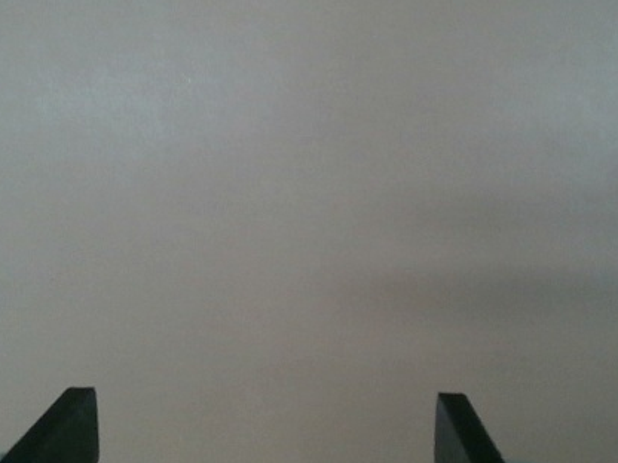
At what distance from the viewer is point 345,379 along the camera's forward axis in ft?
2.162

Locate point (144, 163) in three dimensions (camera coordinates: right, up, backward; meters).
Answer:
(-0.180, 0.074, -0.626)

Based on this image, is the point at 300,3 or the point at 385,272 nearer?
the point at 300,3

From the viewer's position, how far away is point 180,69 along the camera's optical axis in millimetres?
610

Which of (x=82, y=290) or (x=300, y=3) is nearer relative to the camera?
(x=300, y=3)

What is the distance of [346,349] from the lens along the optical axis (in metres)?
0.654

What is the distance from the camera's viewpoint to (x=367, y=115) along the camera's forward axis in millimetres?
613

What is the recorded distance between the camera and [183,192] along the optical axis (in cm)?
63.0

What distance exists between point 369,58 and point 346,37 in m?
0.032

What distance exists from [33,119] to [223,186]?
0.221 metres

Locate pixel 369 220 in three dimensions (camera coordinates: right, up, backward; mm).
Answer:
(65, 13, -631)

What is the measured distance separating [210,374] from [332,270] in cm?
18.4

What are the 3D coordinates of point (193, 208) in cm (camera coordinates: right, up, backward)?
(-12.7, 2.6, -63.2)

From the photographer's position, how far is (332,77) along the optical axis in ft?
1.996

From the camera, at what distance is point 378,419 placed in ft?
2.184

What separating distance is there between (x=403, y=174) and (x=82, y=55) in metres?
0.369

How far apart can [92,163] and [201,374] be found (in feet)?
0.873

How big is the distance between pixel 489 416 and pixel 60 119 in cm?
58.3

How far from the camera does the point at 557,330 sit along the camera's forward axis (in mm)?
646

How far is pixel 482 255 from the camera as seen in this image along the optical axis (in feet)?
2.082
